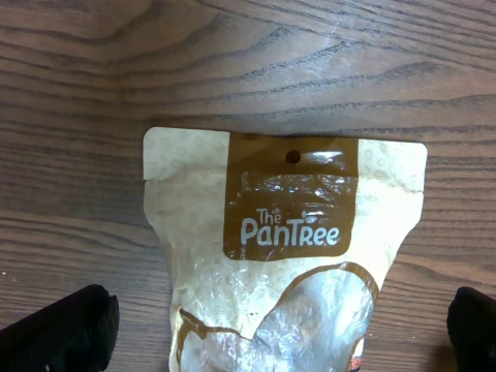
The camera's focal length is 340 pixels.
Are the gripper fingertips closer than 200mm to the packet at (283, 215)? -> yes
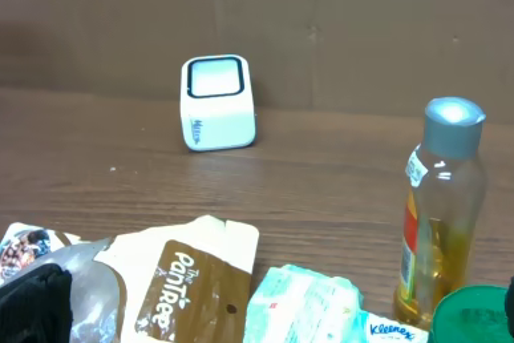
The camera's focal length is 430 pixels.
Are the gripper fingertips closer than 70mm to the yellow bottle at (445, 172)? -> no
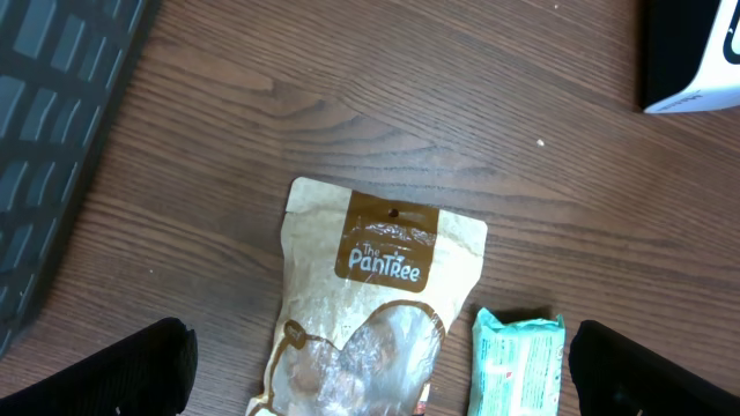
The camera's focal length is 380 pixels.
Are the gripper fingertips closer than 200mm to the teal packet? -> no
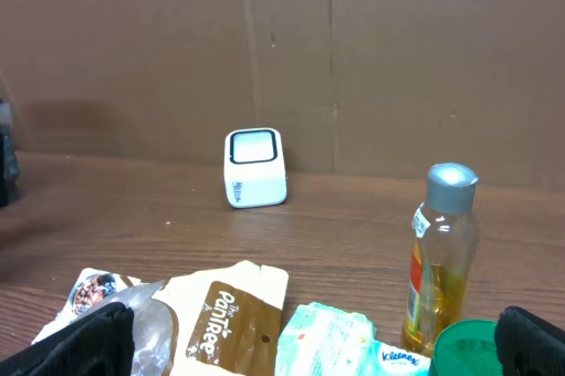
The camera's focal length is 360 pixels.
Are the gripper fingertips closer than 300mm to the yellow bottle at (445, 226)? -> yes
